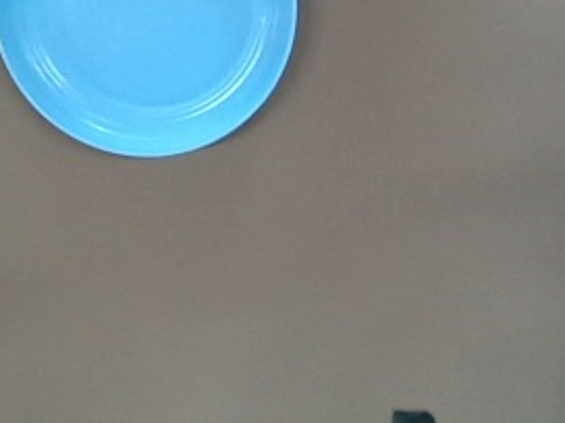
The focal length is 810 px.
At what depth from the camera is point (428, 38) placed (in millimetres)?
545

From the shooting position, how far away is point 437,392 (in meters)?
0.647

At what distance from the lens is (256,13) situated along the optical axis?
0.527 meters

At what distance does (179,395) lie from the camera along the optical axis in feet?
2.100

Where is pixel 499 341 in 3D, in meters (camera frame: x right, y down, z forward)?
(0.162, 0.096, 0.632)

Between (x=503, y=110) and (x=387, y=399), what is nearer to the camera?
(x=503, y=110)

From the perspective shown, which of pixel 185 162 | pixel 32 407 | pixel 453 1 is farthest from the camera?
pixel 32 407

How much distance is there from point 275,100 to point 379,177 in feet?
0.306

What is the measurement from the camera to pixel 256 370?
2.081ft

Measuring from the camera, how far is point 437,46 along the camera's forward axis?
54.8 centimetres

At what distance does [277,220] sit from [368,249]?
0.232ft

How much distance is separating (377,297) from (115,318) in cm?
19.8

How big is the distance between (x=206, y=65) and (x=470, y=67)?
180 mm

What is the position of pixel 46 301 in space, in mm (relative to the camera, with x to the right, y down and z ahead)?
(-180, 68, 607)

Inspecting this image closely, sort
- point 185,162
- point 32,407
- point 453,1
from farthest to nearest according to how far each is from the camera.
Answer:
point 32,407
point 185,162
point 453,1

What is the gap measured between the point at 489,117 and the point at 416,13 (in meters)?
0.090

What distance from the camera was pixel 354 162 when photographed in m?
0.576

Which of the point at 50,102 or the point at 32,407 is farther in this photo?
the point at 32,407

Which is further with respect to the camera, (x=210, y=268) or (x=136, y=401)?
(x=136, y=401)

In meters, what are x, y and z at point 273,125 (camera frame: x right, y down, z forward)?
(-0.007, -0.061, 0.563)

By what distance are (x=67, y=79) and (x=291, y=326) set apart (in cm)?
24.9

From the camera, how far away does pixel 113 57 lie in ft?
1.759

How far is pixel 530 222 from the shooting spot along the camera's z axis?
597mm
